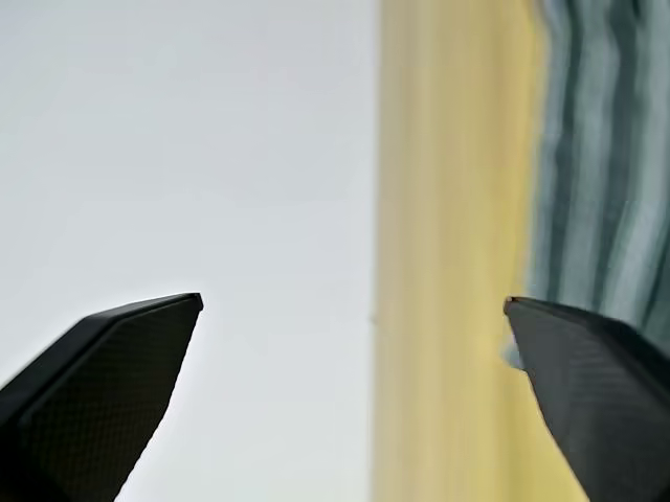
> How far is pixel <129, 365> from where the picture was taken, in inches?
approximately 2.7in
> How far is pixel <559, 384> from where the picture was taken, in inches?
approximately 2.8in
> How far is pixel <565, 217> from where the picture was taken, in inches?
approximately 7.7in
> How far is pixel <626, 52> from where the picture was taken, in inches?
approximately 6.1in
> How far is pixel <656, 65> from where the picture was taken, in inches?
approximately 5.5in
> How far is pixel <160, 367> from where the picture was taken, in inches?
approximately 3.1in
